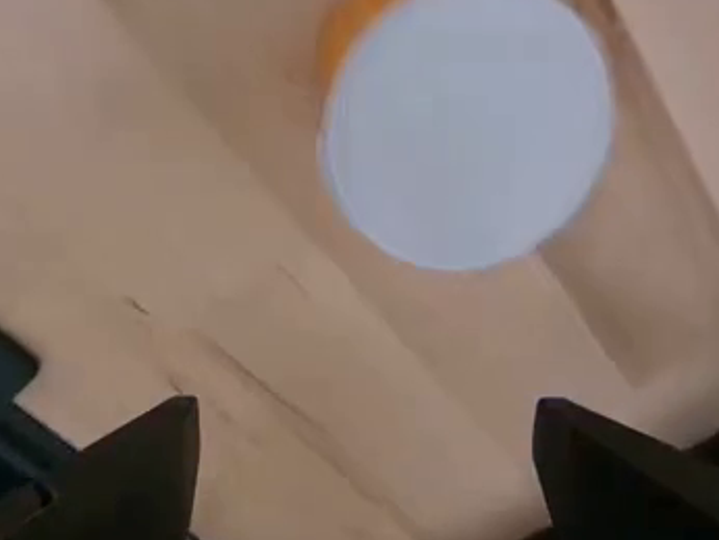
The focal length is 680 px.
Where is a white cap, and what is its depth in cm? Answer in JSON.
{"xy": [466, 121], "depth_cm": 10.6}
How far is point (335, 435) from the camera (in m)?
0.215
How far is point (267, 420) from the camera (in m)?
0.211
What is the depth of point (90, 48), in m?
0.156
